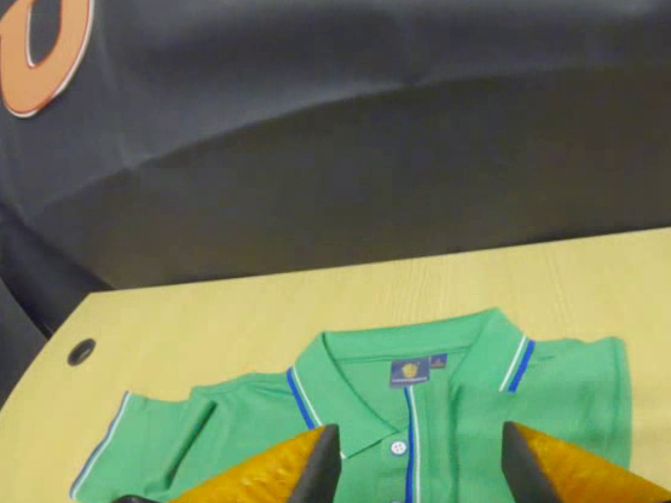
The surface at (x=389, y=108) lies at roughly 287 mm from the camera.
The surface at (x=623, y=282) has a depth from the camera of 255 mm.
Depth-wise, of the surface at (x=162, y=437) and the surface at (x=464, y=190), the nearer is the surface at (x=162, y=437).
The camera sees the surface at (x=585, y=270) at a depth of 284 mm.
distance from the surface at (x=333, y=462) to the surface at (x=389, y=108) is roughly 275 mm
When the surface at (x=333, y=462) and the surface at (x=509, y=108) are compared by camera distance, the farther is the surface at (x=509, y=108).
